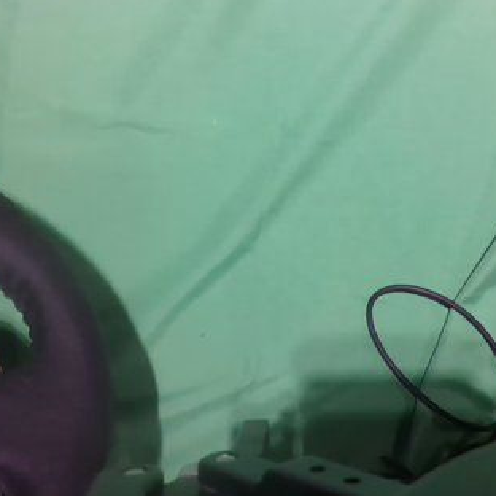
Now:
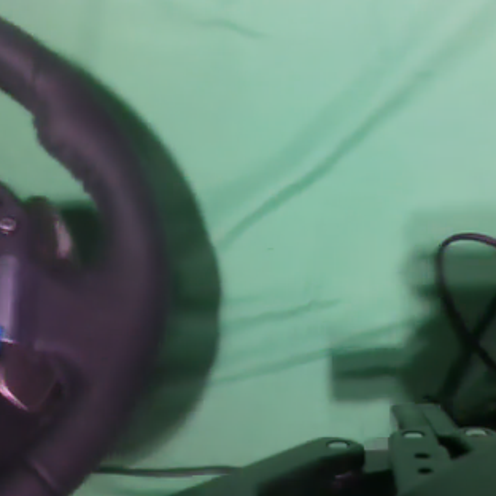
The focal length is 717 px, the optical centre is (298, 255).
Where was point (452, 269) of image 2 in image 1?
[382, 325]
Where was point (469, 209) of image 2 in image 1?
[387, 262]
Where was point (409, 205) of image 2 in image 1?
[330, 269]
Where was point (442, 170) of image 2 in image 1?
[356, 231]
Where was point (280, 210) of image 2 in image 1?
[206, 294]
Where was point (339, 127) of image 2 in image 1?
[251, 205]
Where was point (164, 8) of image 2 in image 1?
[63, 118]
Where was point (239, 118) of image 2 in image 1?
[152, 211]
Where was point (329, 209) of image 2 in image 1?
[255, 285]
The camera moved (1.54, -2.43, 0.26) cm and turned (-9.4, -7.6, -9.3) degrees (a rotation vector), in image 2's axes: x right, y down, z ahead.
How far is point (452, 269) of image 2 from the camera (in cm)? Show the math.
Same point in image 1: (382, 325)
Lens distortion: small
Without the rotation = (382, 325) rotated by (9.4, 7.6, 9.3) degrees = (477, 228)
Parallax in y = 228 - 269 = -41 px
Pixels from centre = 228 - 255 = -27 px
Depth = (focal length * move down - pixels from centre * move ahead) / parallax = (717 * (-2.43) - (-27) * 0.26) / (-41) = (-1742.31 - (-7.02)) / (-41) = -1735.29 / (-41) = 42.3 cm
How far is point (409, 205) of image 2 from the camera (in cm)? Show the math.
Same point in image 1: (330, 269)
Lens distortion: small
Without the rotation = (330, 269) rotated by (9.4, 7.6, 9.3) degrees = (434, 163)
Parallax in y = 163 - 205 = -42 px
Pixels from centre = 163 - 255 = -92 px
Depth = (focal length * move down - pixels from centre * move ahead) / parallax = (717 * (-2.43) - (-92) * 0.26) / (-42) = (-1742.31 - (-23.92)) / (-42) = -1718.39 / (-42) = 40.9 cm
